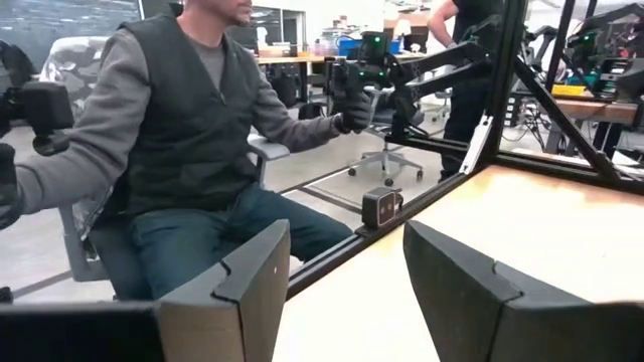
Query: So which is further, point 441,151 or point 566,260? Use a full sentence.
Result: As for point 441,151 and point 566,260, the farther away is point 441,151.
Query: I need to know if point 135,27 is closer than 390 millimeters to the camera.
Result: No.
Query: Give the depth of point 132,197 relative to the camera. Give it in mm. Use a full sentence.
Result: The photo places point 132,197 at a depth of 678 millimeters.
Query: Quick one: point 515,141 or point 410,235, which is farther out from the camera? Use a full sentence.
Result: Between point 410,235 and point 515,141, the object deeper in the scene is point 515,141.
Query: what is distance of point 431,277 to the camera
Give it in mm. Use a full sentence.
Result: Point 431,277 has a depth from the camera of 86 millimeters.
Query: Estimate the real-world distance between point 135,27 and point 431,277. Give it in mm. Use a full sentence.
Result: The vector from point 135,27 to point 431,277 has a length of 721 millimeters.
